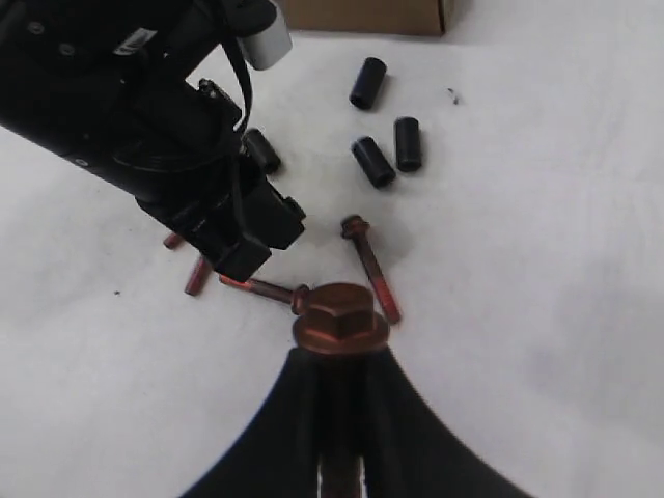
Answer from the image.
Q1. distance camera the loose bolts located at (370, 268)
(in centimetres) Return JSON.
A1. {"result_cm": 32.4}

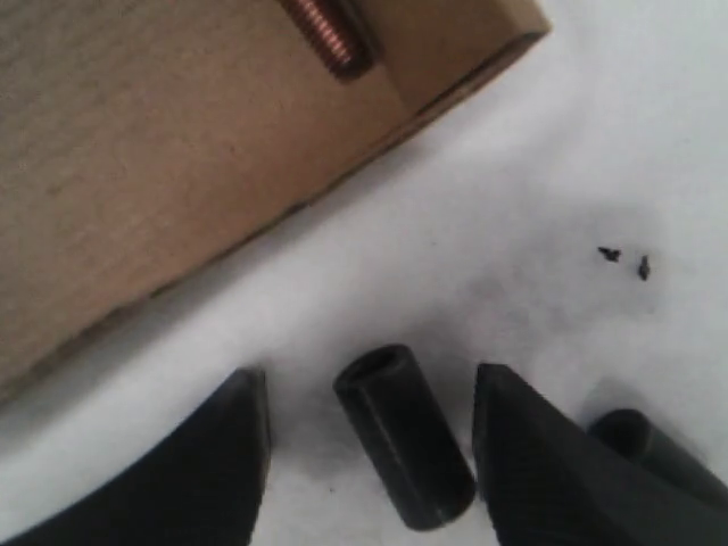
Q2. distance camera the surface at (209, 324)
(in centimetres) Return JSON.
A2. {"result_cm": 12.1}

